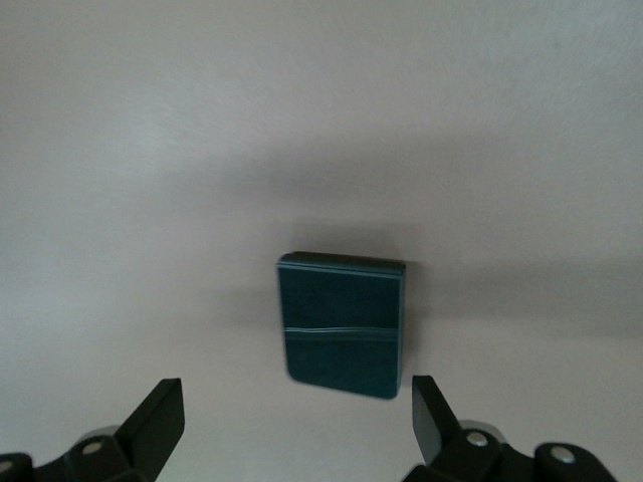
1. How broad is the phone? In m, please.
0.068 m.
